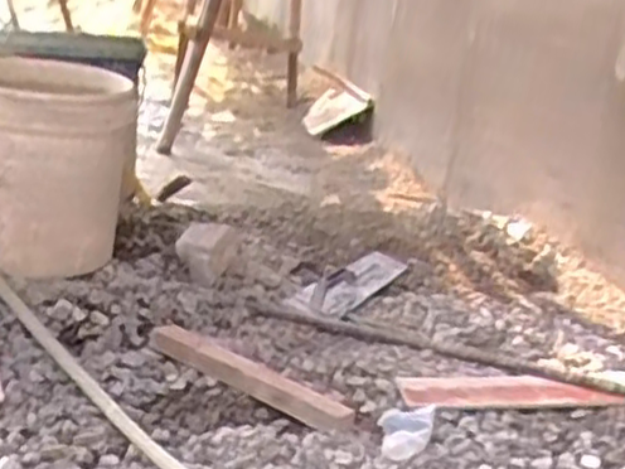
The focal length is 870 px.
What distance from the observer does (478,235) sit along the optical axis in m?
2.069

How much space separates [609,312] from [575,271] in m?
0.206

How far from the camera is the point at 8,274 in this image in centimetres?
156.4

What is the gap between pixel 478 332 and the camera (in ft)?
5.327

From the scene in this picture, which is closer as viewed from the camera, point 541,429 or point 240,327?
point 541,429

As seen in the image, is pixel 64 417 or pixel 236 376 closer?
pixel 64 417

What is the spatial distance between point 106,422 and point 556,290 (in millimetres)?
1152

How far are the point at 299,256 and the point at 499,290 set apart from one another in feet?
1.445

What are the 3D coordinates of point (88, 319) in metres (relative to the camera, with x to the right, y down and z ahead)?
(-0.372, 0.142, 1.462)

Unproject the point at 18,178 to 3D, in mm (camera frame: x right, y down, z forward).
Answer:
(-506, -97, 1516)

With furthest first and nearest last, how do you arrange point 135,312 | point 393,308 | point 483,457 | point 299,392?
point 393,308 > point 135,312 > point 299,392 > point 483,457

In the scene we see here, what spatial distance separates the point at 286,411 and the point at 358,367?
18.3 cm

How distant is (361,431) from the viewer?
4.152 ft

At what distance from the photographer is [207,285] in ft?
5.527

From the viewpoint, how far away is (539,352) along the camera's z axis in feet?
5.075

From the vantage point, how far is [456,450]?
1193mm

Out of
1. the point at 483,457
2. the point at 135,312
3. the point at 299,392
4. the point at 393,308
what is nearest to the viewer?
the point at 483,457

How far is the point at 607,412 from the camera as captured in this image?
1.335 metres

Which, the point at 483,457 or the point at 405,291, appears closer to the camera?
the point at 483,457

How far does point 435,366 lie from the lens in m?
1.468

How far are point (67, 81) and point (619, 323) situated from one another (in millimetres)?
1235

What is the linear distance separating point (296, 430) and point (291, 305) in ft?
1.567

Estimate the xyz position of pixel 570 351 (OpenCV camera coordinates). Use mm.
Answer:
(470, 212, 1579)
